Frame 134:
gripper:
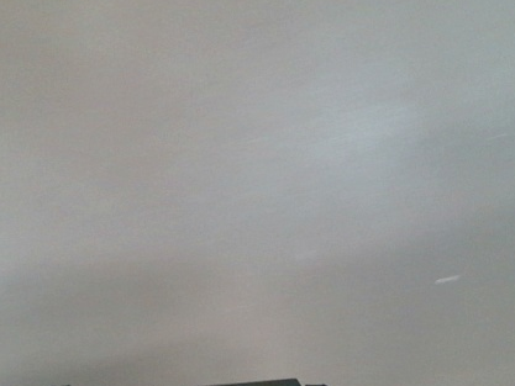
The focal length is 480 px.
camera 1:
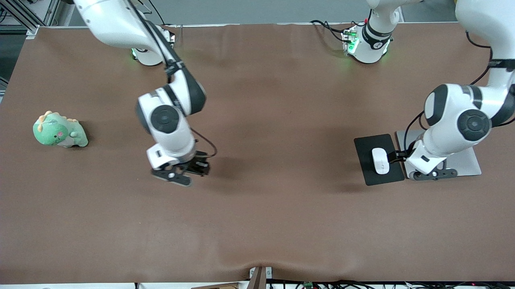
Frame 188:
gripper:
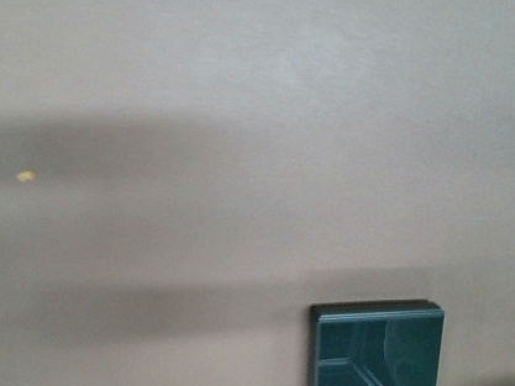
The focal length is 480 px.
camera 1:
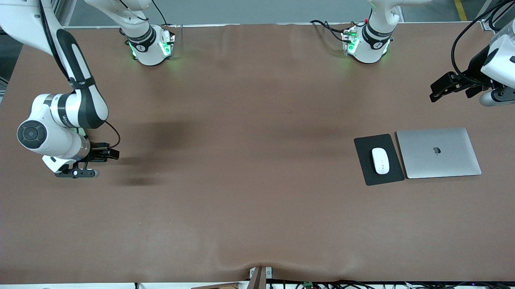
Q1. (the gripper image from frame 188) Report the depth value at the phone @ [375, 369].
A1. 269 millimetres

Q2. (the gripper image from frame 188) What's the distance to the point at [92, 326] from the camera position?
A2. 251 millimetres

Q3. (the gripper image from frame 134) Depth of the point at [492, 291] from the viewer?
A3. 330 millimetres

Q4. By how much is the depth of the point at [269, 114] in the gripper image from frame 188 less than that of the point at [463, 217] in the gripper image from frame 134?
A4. 84 millimetres

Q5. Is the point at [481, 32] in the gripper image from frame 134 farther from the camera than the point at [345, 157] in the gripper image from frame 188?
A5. Yes

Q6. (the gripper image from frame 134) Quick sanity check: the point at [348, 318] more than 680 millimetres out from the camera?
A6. No

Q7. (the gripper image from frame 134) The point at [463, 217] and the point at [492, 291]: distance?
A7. 54 millimetres

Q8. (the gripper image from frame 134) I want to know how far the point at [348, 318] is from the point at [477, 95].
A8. 172 millimetres

